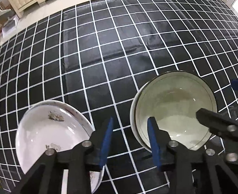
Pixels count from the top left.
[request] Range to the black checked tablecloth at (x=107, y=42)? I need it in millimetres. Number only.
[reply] 273
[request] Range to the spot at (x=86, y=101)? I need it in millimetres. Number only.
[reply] 240
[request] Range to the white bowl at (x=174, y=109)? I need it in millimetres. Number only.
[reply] 171
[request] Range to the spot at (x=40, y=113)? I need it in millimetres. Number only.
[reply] 195
